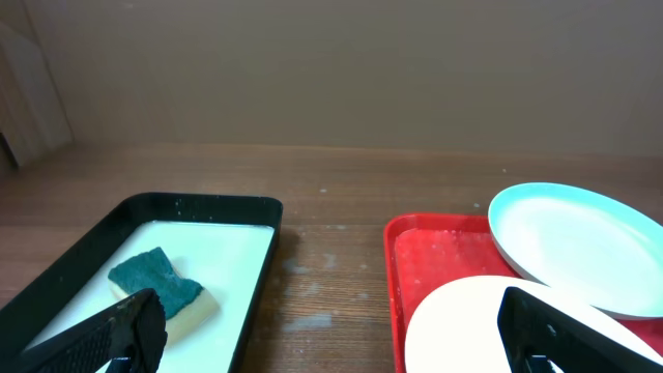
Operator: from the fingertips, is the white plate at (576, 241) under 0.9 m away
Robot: Yes.
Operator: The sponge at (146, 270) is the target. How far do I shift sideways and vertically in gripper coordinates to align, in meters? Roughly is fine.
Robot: Left: 0.17 m, down: 0.13 m.
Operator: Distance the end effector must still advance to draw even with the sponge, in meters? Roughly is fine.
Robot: 0.16 m.
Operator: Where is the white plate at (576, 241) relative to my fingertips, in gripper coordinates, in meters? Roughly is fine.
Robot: Right: 0.28 m, down: 0.15 m, forward: 0.24 m.
